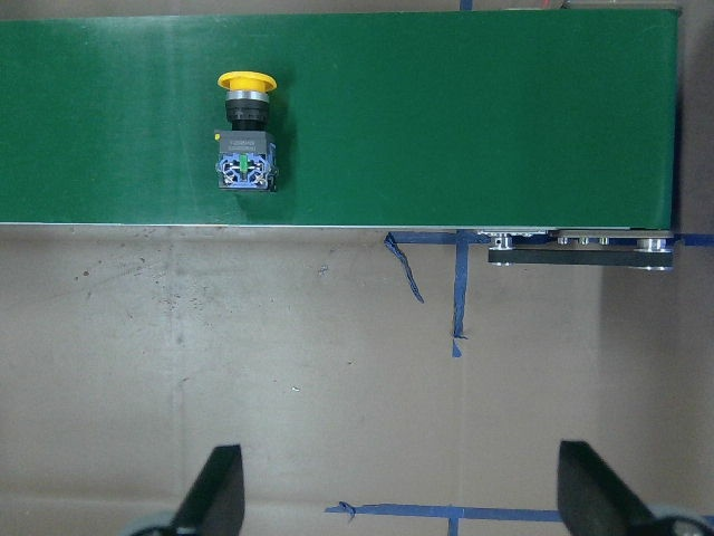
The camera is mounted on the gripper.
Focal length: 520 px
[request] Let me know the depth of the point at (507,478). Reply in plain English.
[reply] In this image, the depth of the point at (507,478) is roughly 0.448 m.
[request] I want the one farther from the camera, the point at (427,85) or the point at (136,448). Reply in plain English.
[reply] Of the point at (427,85) and the point at (136,448), the one farther from the camera is the point at (136,448).
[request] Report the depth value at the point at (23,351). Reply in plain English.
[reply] Seen from the camera, the point at (23,351) lies at a depth of 0.469 m.
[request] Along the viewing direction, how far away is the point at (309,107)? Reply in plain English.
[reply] The distance between the lens and the point at (309,107) is 0.368 m.
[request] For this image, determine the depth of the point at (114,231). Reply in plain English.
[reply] The estimated depth of the point at (114,231) from the camera is 0.456 m.
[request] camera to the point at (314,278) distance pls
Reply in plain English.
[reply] The point at (314,278) has a depth from the camera of 0.448 m.
